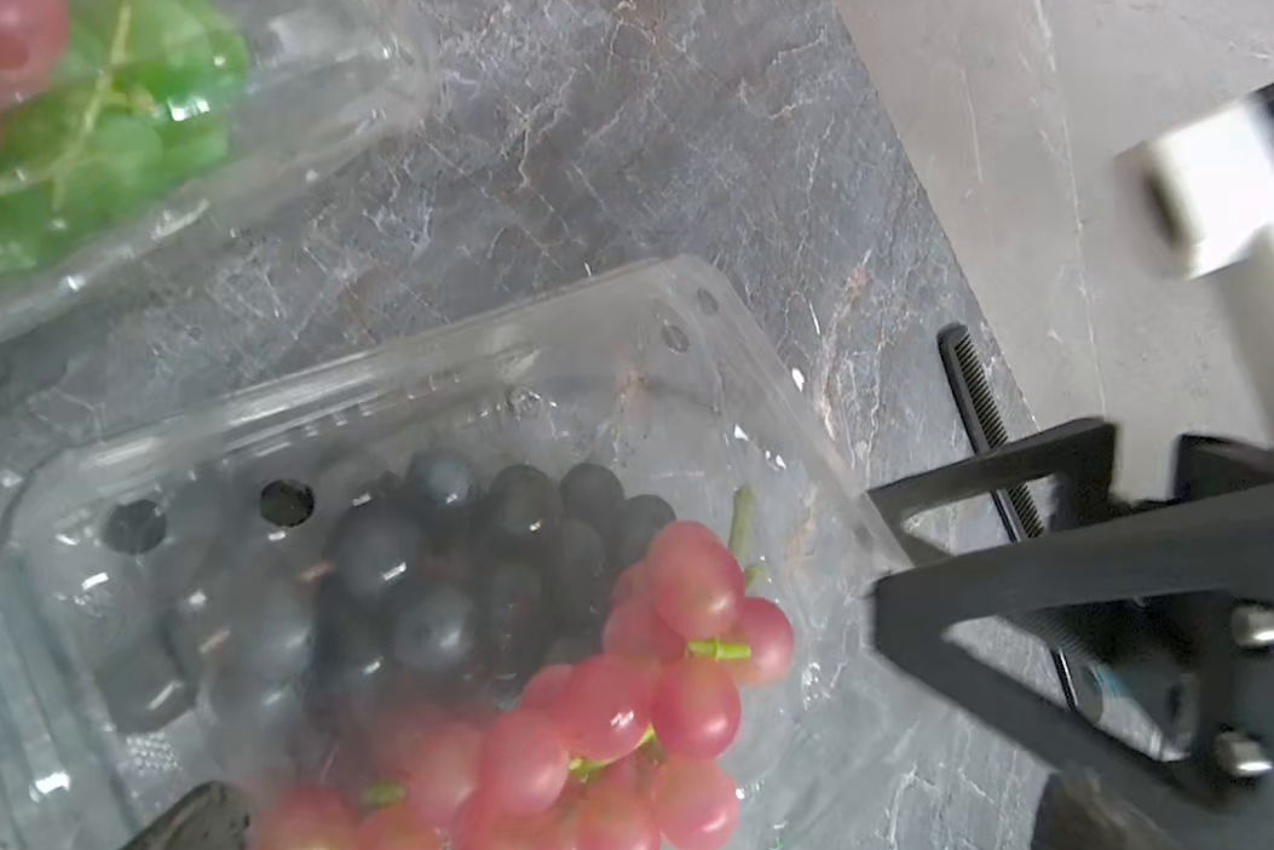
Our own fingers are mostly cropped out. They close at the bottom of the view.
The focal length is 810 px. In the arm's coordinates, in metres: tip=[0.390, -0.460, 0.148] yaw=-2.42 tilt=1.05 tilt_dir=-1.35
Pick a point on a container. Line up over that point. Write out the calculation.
Container: pixel (628, 373)
Where the gripper would land: (292, 795)
Offset right in the picture ≈ 0.094 m
Offset up in the picture ≈ 0.121 m
Picture right, in the arm's axes = (cos(yaw), sin(yaw)) = (cos(-2.42), sin(-2.42)) = (-0.751, -0.661)
Picture up, in the arm's axes = (-sin(yaw), cos(yaw)) = (0.661, -0.751)
Move = offset right × picture right + offset up × picture up = 0.094 × (-0.751, -0.661) + 0.121 × (0.661, -0.751) = (0.009, -0.153) m
Target = tip + move = (0.390, -0.460) + (0.009, -0.153) = (0.399, -0.613) m
Distance to move = √(0.009² + (-0.153)²) = 0.153 m
Already lined up (within 0.02 m)? 0.153 ≥ 0.02, so no
